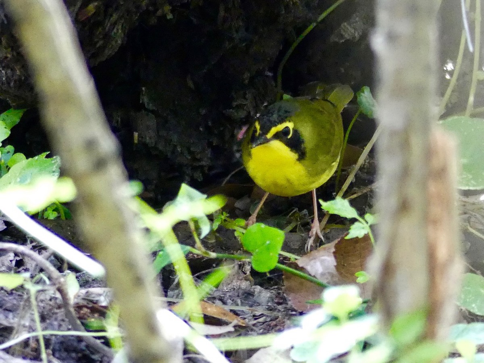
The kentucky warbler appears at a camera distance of 19 inches.
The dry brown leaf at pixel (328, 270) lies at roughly 14 inches from the camera.
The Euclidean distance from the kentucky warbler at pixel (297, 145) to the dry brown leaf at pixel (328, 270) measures 6 inches.
